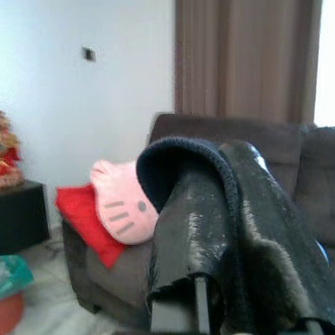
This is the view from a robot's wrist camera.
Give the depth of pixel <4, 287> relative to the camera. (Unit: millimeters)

roughly 1139 millimeters

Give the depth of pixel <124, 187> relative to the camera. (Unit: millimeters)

roughly 1072 millimeters

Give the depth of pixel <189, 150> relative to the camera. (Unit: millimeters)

roughly 74 millimeters

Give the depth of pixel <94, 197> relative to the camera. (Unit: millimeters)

roughly 1149 millimeters

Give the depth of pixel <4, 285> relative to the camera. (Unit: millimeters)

roughly 1141 millimeters

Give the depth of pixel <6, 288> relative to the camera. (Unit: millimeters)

roughly 1143 millimeters

